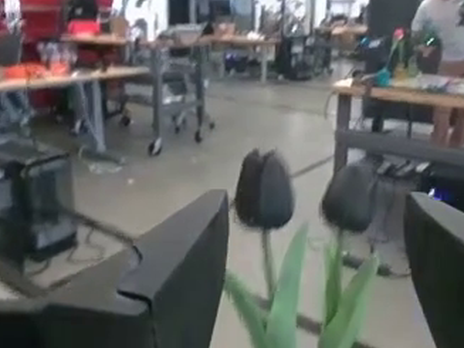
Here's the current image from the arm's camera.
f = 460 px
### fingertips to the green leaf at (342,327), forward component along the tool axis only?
10.7 centimeters

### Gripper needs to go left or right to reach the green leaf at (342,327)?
Right

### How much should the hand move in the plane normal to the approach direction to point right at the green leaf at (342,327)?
Right 2.6 centimeters, down 14.0 centimeters

